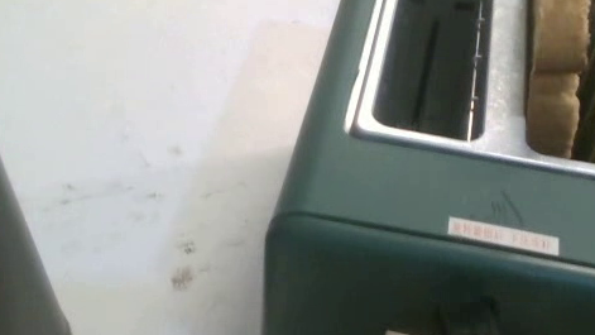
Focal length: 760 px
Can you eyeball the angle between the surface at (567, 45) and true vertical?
18°
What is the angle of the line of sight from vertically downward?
46°
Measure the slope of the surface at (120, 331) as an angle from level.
0°
